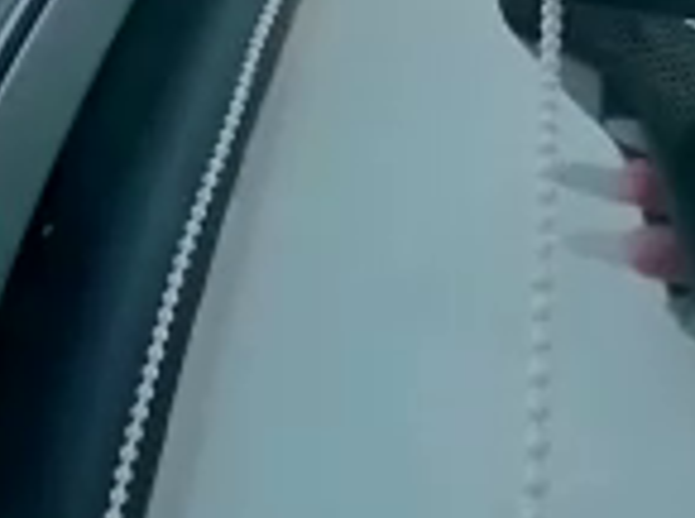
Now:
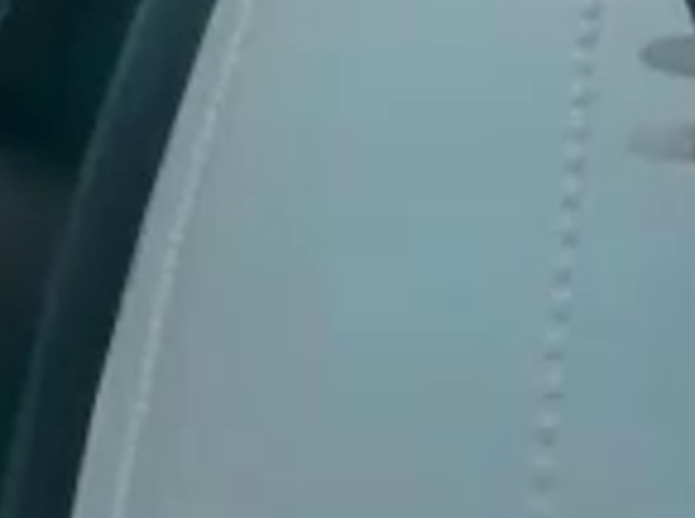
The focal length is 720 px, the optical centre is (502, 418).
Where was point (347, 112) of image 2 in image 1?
out of view
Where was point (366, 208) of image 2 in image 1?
out of view
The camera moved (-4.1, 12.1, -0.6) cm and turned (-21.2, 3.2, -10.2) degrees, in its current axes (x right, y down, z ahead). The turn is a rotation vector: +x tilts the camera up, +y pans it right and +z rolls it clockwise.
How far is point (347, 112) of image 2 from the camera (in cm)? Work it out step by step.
Match in image 1: out of view, so can't triangulate
Depth ≈ 21.7 cm
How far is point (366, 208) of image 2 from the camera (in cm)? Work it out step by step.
Match in image 1: out of view, so can't triangulate
Depth ≈ 21.7 cm
